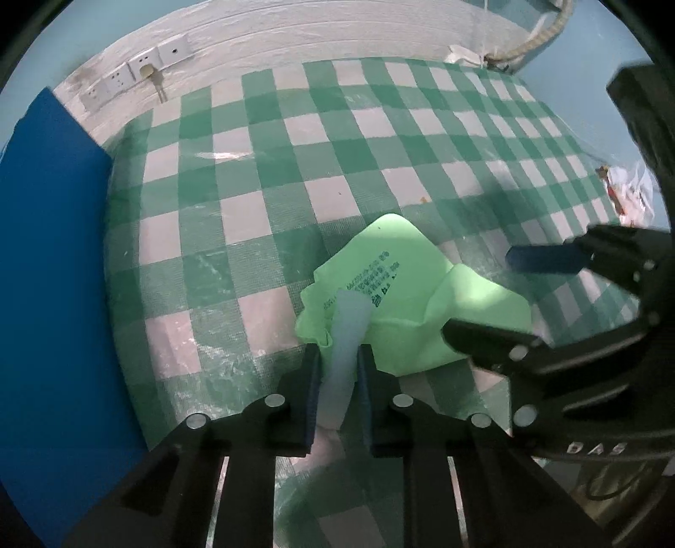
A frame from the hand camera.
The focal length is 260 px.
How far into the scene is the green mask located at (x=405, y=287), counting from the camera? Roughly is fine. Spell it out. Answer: fifteen centimetres
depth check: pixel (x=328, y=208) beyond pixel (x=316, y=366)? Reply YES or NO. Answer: YES
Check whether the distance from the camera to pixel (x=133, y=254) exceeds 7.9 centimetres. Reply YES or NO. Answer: YES
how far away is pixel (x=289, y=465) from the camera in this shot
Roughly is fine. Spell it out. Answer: eleven centimetres
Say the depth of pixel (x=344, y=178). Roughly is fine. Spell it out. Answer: seventeen centimetres
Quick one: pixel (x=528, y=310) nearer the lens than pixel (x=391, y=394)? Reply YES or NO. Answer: NO
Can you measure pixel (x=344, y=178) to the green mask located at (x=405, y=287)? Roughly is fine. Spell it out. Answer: nine centimetres
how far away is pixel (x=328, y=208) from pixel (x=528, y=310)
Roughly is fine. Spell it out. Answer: sixteen centimetres
